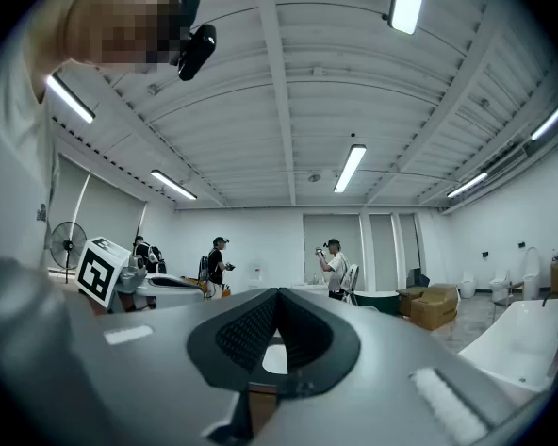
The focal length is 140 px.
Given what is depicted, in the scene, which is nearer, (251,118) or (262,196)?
(251,118)

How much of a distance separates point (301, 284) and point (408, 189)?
10.997 ft

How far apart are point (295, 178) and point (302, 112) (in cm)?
141.7

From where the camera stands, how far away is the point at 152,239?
321.7 centimetres

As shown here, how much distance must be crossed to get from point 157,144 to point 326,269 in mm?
3144

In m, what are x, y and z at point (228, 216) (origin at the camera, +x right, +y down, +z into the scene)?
(-1.386, -0.178, 3.783)

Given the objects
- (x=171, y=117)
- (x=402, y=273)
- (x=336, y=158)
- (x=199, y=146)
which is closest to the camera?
(x=171, y=117)

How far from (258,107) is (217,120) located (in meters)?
0.540

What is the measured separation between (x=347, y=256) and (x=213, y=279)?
9.698 ft

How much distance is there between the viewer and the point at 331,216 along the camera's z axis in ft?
11.720

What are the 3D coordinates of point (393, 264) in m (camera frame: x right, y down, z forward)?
(2.923, 1.079, 3.004)

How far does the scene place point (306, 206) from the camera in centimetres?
361.1

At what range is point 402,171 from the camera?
72.03 inches

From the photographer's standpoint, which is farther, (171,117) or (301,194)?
(301,194)

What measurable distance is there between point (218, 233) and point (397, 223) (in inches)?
189.06

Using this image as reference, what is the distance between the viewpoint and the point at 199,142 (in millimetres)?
1752

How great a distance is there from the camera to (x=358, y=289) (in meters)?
3.005

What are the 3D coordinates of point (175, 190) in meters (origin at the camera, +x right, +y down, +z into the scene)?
(-2.756, -0.842, 3.259)

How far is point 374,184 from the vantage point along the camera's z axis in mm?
2663

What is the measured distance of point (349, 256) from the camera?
3.254 m

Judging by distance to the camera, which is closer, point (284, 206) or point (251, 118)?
point (251, 118)

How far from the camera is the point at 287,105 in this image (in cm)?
110.4

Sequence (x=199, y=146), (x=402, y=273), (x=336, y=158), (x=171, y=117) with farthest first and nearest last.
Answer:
(x=402, y=273) > (x=336, y=158) > (x=199, y=146) > (x=171, y=117)
